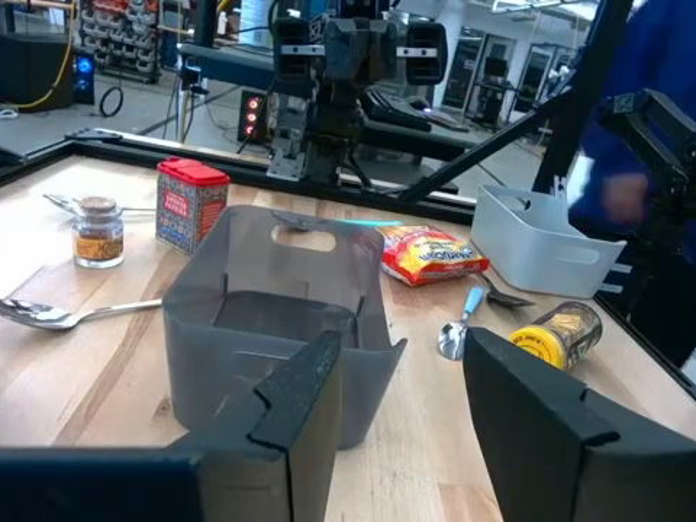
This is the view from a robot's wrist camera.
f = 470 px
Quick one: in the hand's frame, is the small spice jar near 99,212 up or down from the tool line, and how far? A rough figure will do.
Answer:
The gripper should go 4 cm down.
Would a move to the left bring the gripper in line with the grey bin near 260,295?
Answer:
yes
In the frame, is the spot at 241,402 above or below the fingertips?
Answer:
In the frame, the spot at 241,402 is below the fingertips.
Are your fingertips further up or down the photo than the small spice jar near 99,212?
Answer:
The fingertips are further down in the photo.
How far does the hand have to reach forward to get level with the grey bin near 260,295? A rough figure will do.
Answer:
About 30 cm.
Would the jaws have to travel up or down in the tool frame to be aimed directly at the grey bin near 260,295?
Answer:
Move the gripper down.
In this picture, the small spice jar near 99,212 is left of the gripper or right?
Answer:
That's left.
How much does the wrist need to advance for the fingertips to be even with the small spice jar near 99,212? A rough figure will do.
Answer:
The small spice jar near 99,212 is 30 cm ahead.
